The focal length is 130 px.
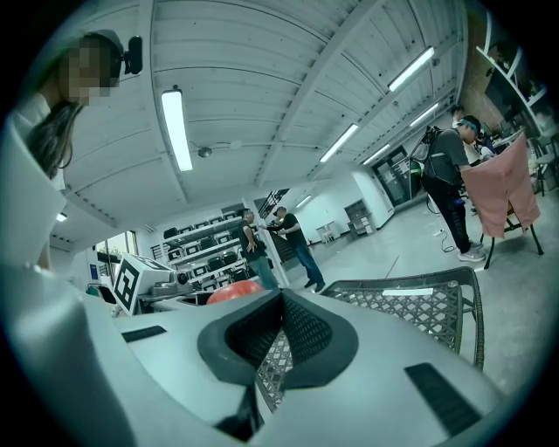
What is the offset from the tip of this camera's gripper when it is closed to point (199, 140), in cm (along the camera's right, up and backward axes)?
(-133.0, 141.5, -160.9)

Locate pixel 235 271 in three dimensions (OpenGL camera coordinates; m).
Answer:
(-0.933, -0.964, -2.464)

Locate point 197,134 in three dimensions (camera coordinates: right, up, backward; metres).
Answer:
(-1.307, 1.399, -1.601)

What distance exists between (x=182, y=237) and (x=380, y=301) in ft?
9.78

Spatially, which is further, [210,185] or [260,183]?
[260,183]

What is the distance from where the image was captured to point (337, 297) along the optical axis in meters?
0.55

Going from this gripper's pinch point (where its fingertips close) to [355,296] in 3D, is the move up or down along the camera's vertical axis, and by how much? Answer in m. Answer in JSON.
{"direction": "down", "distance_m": 0.259}

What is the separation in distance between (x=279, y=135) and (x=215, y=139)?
115.4cm

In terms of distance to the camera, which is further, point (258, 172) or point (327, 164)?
point (327, 164)

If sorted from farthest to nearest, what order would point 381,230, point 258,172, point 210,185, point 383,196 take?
point 383,196 > point 381,230 > point 258,172 > point 210,185

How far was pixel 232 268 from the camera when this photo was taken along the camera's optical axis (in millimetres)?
2480

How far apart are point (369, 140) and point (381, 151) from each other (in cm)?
58.3

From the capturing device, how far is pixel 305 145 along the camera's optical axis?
2779mm

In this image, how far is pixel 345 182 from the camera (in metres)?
4.51

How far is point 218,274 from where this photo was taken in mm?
2364

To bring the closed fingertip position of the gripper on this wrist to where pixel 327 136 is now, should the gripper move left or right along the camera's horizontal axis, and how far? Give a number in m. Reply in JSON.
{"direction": "right", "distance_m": 1.174}

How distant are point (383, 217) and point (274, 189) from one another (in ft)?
14.19

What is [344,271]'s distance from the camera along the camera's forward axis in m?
2.48

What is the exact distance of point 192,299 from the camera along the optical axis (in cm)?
15.3

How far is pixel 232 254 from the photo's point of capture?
100.19 inches

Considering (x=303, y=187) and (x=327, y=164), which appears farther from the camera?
(x=303, y=187)

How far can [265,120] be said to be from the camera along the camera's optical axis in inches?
75.35

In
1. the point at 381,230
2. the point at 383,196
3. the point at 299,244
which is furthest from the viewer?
the point at 383,196

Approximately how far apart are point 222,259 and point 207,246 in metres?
0.39

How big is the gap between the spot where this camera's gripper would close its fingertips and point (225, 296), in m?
0.06

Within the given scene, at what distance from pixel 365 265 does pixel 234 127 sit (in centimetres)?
337.2

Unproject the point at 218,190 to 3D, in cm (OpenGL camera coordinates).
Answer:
(-164.7, 86.5, -317.9)
